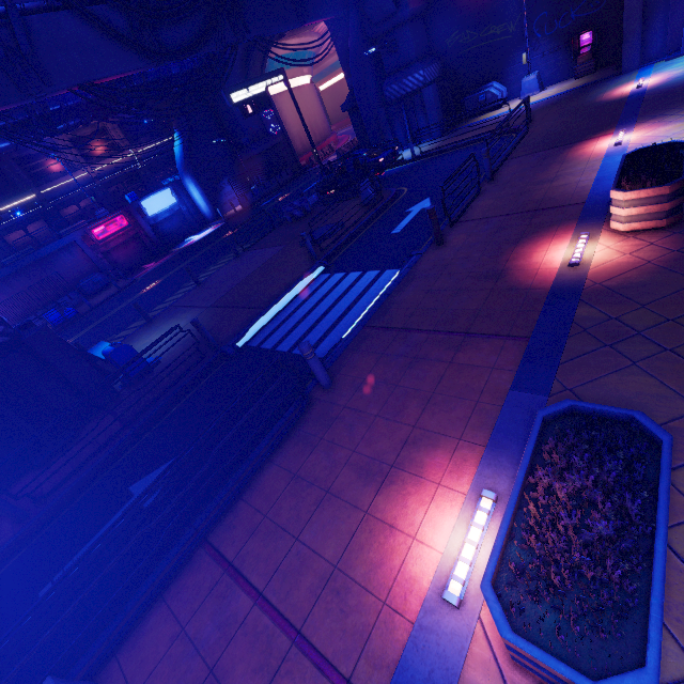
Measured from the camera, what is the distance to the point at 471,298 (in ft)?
23.0

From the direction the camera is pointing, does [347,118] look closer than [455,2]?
No

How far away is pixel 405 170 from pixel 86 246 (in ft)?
89.3

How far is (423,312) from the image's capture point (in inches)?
289

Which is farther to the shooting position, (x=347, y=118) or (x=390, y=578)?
(x=347, y=118)

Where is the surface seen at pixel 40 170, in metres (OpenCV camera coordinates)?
(-27.63, -15.70, 31.30)

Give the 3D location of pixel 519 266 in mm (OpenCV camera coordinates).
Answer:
(3752, -1589, 7211)

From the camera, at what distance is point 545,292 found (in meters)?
6.26

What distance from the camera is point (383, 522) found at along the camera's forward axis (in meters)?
4.20

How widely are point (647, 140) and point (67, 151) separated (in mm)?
43129

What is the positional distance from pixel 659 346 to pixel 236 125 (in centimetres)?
3933

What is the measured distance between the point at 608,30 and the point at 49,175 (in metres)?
43.0

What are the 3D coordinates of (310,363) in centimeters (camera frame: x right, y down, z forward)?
(-58, 40, 629)

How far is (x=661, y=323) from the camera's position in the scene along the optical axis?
4785 mm

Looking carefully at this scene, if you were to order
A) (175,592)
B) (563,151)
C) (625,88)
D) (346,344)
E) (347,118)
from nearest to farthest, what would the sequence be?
1. (175,592)
2. (346,344)
3. (563,151)
4. (625,88)
5. (347,118)

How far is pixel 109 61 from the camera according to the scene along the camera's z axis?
13.1 metres

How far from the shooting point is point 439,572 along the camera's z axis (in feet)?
11.6

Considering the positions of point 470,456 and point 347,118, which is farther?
point 347,118

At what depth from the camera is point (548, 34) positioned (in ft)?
61.6

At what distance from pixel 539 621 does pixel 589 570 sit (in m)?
0.52

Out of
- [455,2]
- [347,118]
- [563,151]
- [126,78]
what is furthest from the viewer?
[347,118]

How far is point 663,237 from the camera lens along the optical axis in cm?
612

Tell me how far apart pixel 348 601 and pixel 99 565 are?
4729mm
